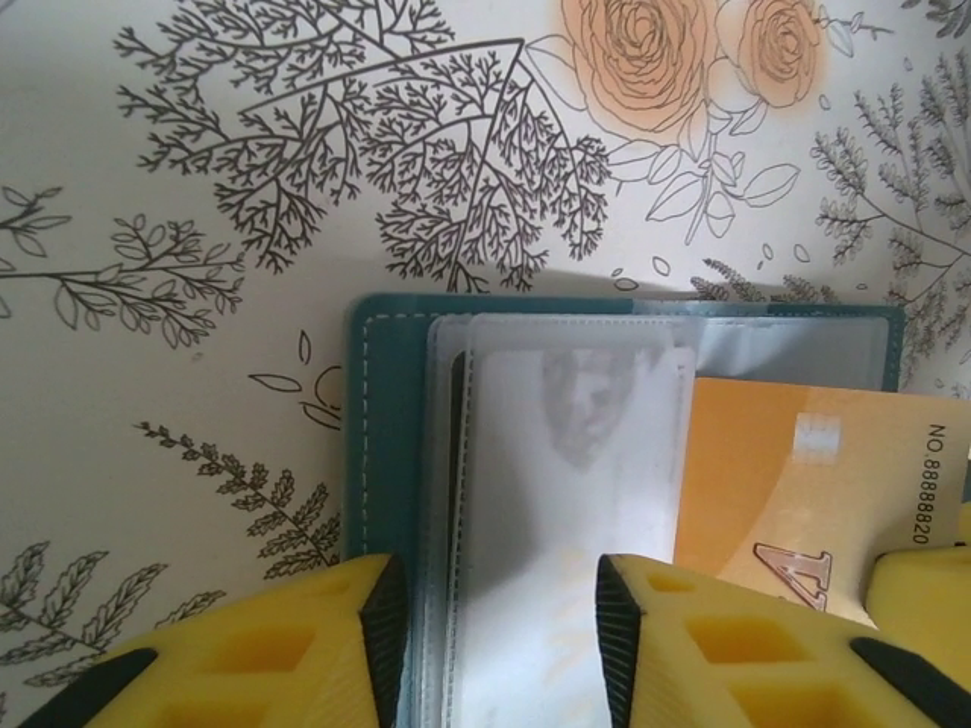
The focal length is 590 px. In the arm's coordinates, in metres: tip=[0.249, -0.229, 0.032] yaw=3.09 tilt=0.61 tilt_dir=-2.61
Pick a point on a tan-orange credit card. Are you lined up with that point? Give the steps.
Tan-orange credit card: pixel (789, 486)
Where the gripper would land if it went straight down: (476, 560)
Error right in the picture ≈ 0.065 m
Error up in the picture ≈ 0.005 m
Picture right, in the arm's axes = (cos(yaw), sin(yaw)) = (cos(3.09), sin(3.09)) = (-0.999, 0.052)
Picture up, in the arm's axes = (-sin(yaw), cos(yaw)) = (-0.052, -0.999)
Move = error right × picture right + error up × picture up = 0.065 × (-0.999, 0.052) + 0.005 × (-0.052, -0.999) = (-0.065, -0.002) m
Target = tip + move = (0.249, -0.229) + (-0.065, -0.002) = (0.184, -0.231) m
Length of the move = √((-0.065)² + (-0.002)²) = 0.065 m
Lined up (within 0.02 m)? 0.065 ≥ 0.02, so no
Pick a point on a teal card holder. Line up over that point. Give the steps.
Teal card holder: pixel (387, 440)
Where the gripper would land if it went straight down: (476, 560)
Error right in the picture ≈ -0.013 m
Error up in the picture ≈ 0.021 m
Picture right, in the arm's axes = (cos(yaw), sin(yaw)) = (cos(3.09), sin(3.09)) = (-0.999, 0.052)
Picture up, in the arm's axes = (-sin(yaw), cos(yaw)) = (-0.052, -0.999)
Move = error right × picture right + error up × picture up = -0.013 × (-0.999, 0.052) + 0.021 × (-0.052, -0.999) = (0.012, -0.022) m
Target = tip + move = (0.249, -0.229) + (0.012, -0.022) = (0.261, -0.251) m
Length of the move = √(0.012² + (-0.022)²) = 0.025 m
Already lined up (within 0.02 m)? 0.025 ≥ 0.02, so no
